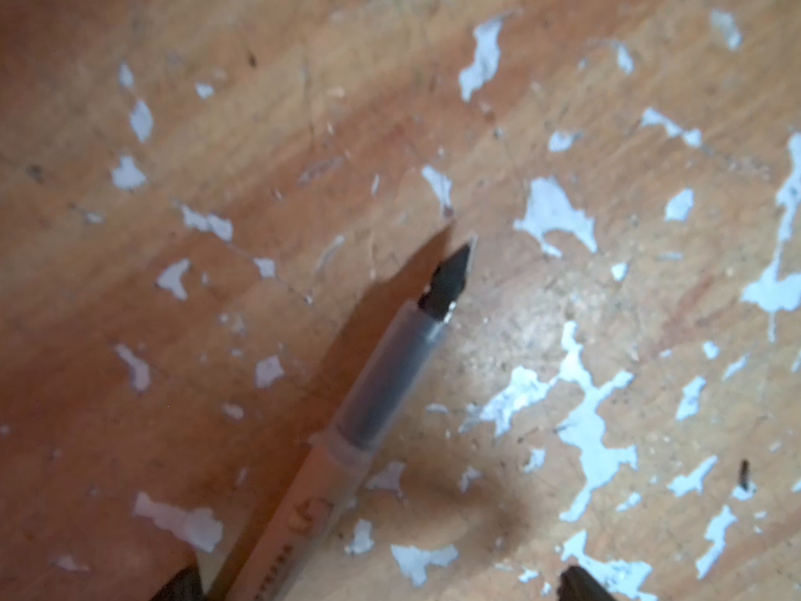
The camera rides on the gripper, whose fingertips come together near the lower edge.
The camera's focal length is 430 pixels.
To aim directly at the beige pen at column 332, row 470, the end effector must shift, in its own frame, up.
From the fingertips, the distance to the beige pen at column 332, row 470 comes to 1.2 inches.
